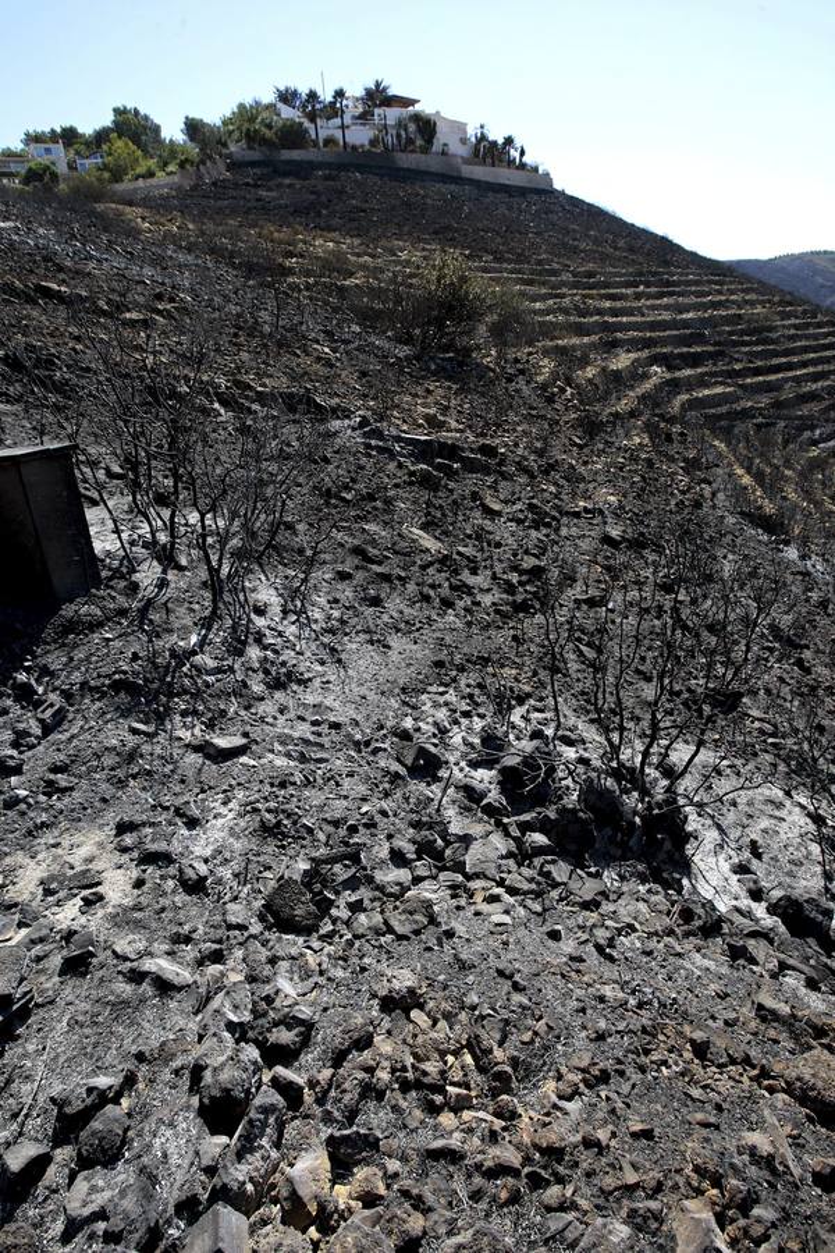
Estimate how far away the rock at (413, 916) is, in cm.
328.9
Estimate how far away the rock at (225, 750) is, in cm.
412.5
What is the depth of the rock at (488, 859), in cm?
382.8
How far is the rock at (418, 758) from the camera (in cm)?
448.4
